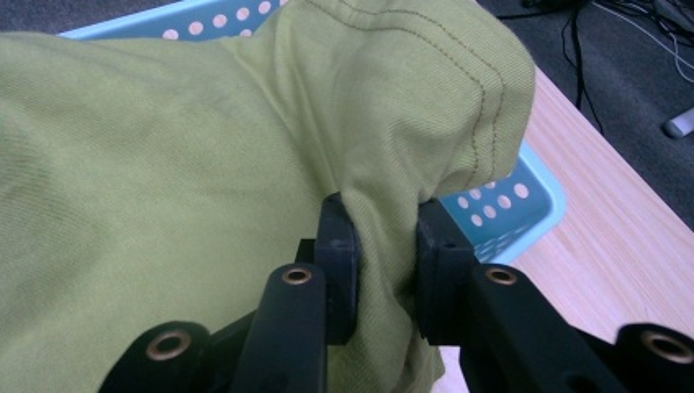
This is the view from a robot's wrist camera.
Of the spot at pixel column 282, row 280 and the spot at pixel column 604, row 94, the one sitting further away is the spot at pixel column 604, row 94.
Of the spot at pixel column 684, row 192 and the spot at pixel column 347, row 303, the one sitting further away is the spot at pixel column 684, row 192.
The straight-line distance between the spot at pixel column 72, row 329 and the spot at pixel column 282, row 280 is 5.8 centimetres.
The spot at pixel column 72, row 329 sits 8.5 centimetres from the camera.
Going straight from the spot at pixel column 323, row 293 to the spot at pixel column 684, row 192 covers 158.2 centimetres.
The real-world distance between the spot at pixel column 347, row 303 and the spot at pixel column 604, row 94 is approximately 160.7 centimetres.
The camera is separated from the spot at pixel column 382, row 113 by 8.4 centimetres.
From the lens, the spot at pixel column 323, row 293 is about 6.5 centimetres away.
